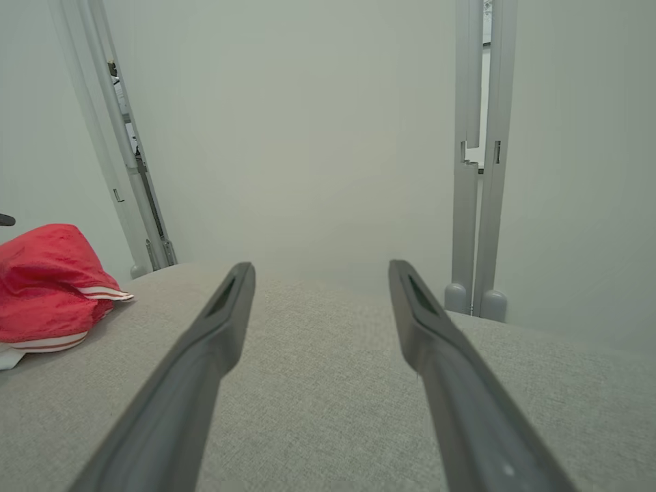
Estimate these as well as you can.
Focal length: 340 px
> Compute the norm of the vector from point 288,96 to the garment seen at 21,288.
57.6 centimeters.
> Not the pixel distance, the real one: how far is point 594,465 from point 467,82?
50.8 centimeters.
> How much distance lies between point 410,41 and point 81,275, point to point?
58.6 centimeters.
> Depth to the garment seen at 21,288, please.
35.3 centimeters.
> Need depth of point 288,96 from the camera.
71.3 centimeters.
